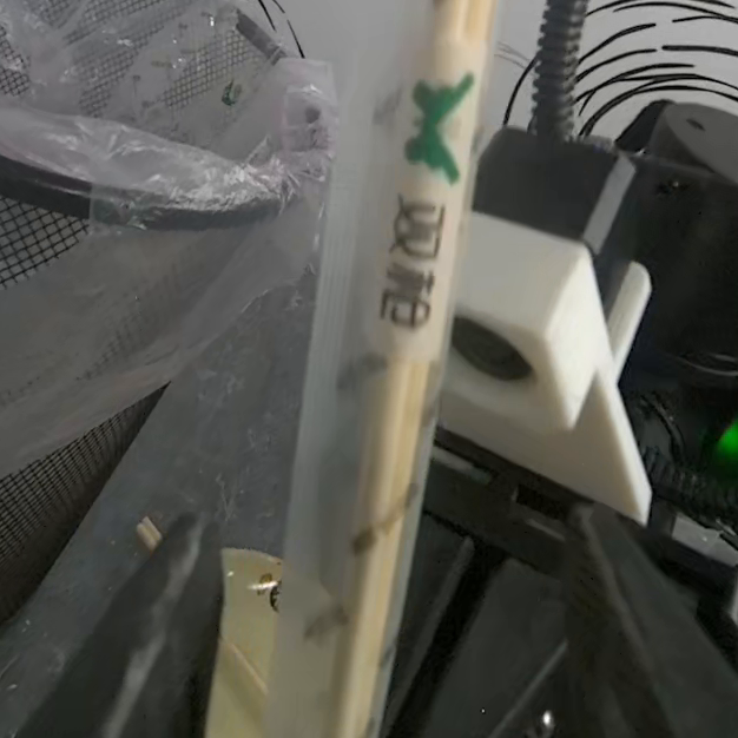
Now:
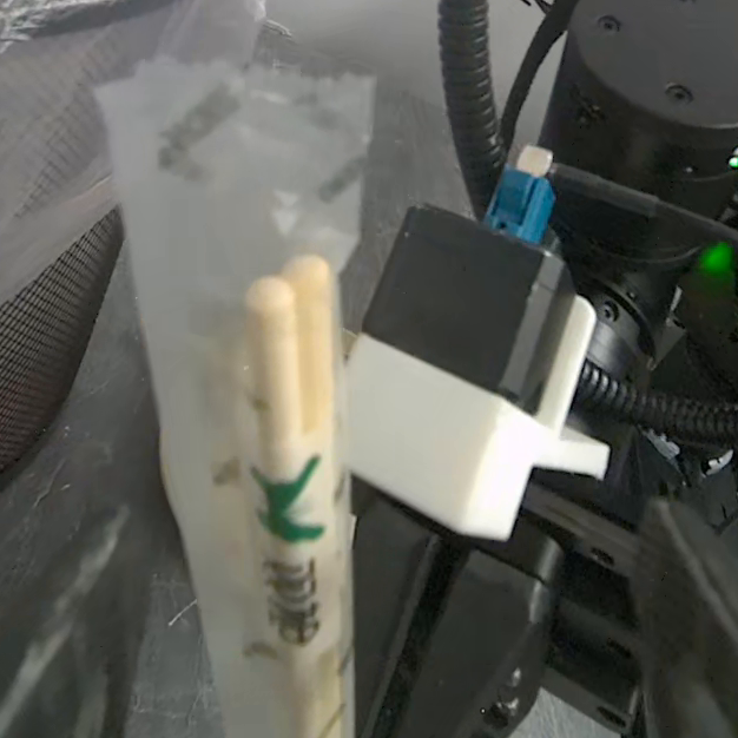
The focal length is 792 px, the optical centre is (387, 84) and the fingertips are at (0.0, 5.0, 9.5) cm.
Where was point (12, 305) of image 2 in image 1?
[41, 465]
